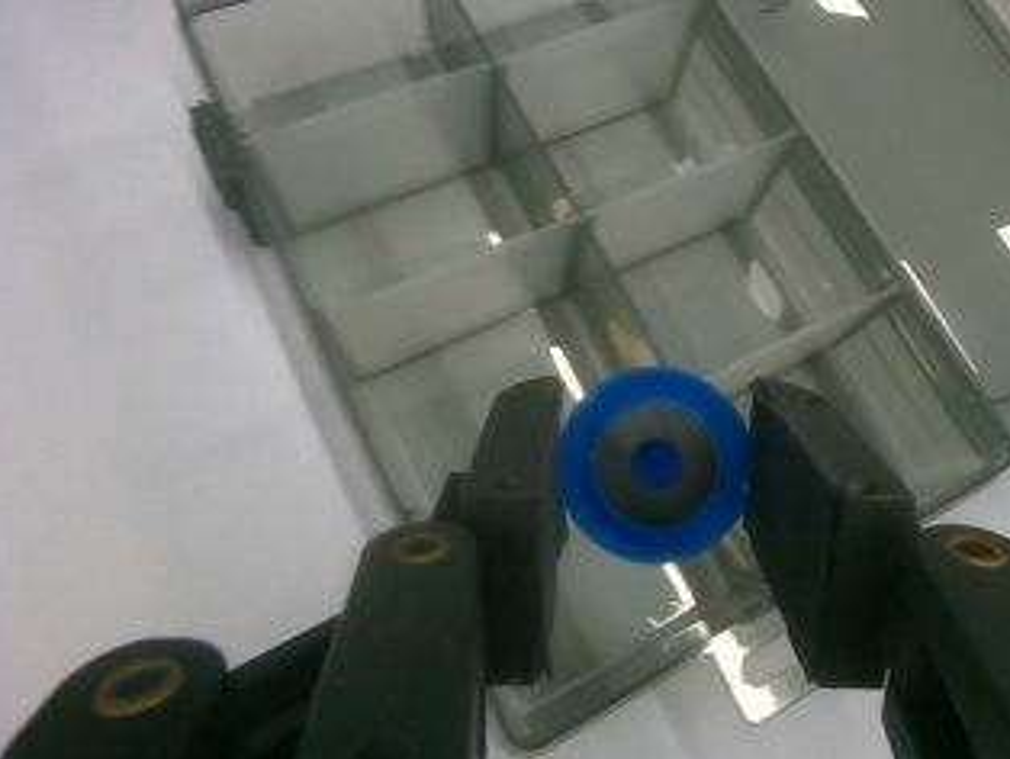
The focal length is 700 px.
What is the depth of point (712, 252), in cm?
21.1
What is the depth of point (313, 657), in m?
0.067
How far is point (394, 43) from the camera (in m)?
0.212
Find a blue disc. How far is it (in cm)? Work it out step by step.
Position in the image: (654, 406)
Edge pixels: (654, 368), (654, 561)
Span in pixels = 561 - 368 = 193 px
Real span ~ 2.5 cm
Distance = focal length * real span / span in pixels = 700 * 2.5 / 193 = 9.1 cm
